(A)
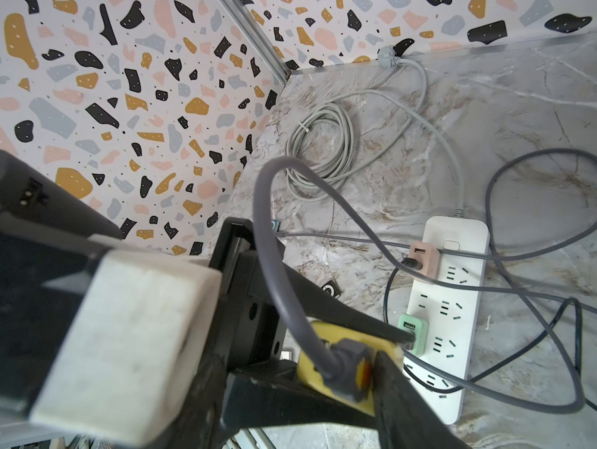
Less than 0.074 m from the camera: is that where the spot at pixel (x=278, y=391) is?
Nope
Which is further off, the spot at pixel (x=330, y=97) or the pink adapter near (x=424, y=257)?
The spot at pixel (x=330, y=97)
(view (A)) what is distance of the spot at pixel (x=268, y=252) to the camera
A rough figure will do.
About 0.07 m
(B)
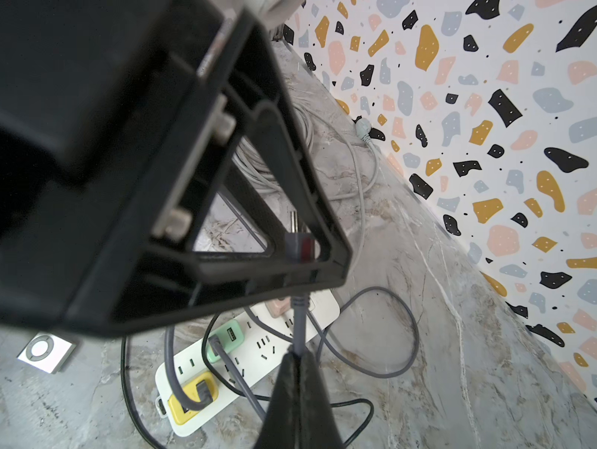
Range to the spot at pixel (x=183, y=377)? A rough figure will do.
About 0.28 m
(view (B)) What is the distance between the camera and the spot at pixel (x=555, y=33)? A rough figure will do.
About 0.32 m
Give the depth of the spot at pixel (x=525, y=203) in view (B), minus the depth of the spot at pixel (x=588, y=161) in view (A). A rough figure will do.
0.12 m
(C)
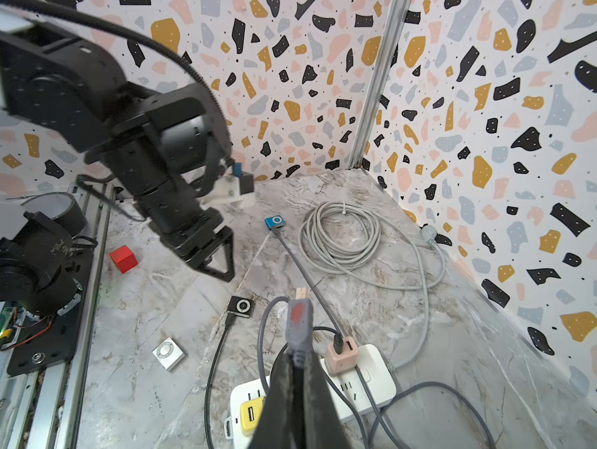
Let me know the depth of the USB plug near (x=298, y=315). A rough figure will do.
About 0.10 m
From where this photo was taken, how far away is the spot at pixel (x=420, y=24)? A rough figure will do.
About 0.59 m
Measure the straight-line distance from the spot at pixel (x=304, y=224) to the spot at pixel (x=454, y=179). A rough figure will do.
About 0.36 m
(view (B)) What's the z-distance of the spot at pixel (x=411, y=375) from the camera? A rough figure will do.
About 0.37 m
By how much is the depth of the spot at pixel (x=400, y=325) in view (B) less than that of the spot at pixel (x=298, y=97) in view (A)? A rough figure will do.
0.29 m
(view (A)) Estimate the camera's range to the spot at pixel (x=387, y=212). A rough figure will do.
About 0.43 m
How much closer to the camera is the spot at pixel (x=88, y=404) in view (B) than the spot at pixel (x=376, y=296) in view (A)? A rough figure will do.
0.13 m
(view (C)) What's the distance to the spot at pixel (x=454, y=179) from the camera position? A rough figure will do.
About 0.58 m
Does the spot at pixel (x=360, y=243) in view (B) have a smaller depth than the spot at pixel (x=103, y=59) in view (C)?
Nope
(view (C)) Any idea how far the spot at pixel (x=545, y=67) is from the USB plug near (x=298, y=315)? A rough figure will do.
About 0.58 m
